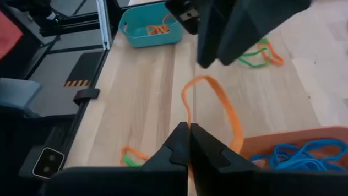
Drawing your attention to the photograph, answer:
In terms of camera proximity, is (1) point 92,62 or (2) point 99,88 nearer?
(2) point 99,88

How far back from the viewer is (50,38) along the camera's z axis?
2.296 m

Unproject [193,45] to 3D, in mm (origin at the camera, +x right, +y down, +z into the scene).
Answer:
(45, -124, 426)

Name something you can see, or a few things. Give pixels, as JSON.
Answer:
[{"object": "orange rubber band", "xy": [213, 109]}]

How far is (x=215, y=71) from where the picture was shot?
366mm

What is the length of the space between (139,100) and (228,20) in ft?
0.799

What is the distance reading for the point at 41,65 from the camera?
77.86 inches

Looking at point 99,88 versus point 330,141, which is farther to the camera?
point 99,88

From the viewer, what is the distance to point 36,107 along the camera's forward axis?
1.600m

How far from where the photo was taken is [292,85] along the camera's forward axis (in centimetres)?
31.4

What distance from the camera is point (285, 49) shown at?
0.364m

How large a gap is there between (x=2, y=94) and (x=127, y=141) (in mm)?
528

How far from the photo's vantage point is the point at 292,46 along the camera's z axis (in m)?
0.365

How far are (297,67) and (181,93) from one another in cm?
22.2

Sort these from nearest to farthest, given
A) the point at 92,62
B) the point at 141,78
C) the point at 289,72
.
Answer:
1. the point at 289,72
2. the point at 141,78
3. the point at 92,62

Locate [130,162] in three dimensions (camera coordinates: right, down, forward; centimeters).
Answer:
(-7.0, 10.4, 28.5)

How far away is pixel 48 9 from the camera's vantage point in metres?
0.559

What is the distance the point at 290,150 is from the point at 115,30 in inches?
20.17
